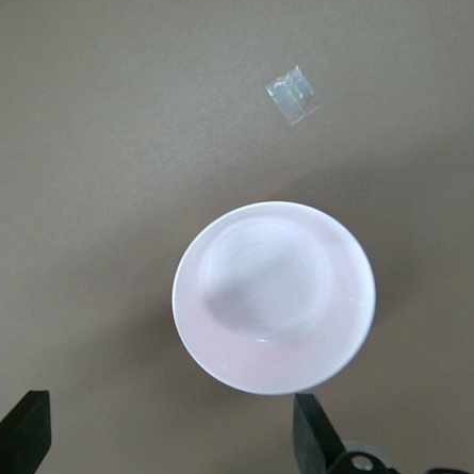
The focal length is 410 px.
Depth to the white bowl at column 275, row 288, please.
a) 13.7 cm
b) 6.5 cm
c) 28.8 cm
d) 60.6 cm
c
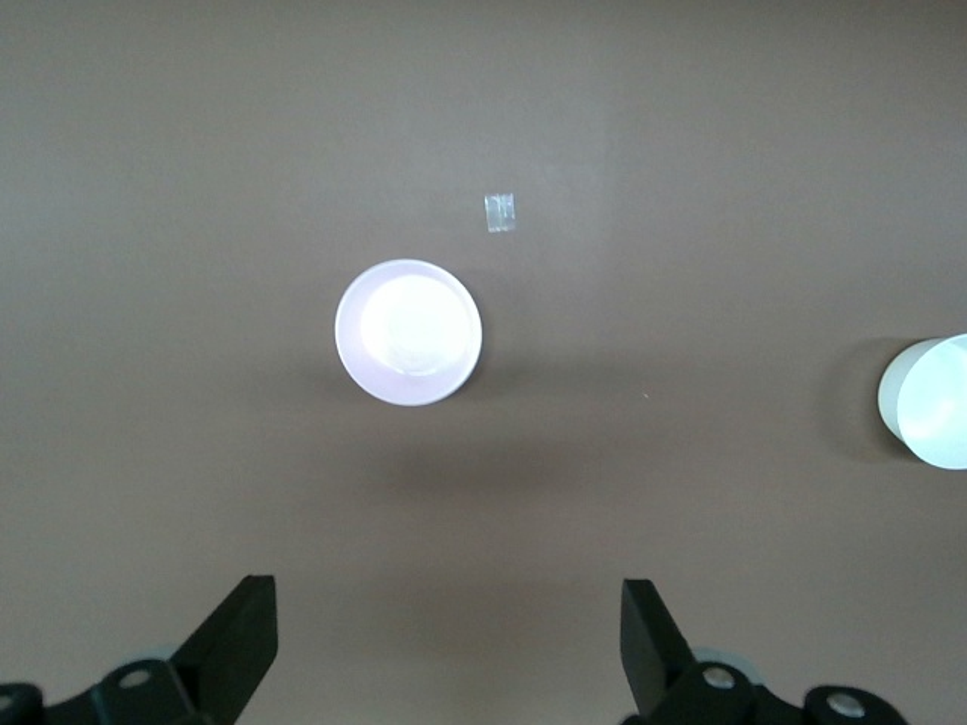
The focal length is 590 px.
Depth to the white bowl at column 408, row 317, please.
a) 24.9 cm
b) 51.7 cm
b
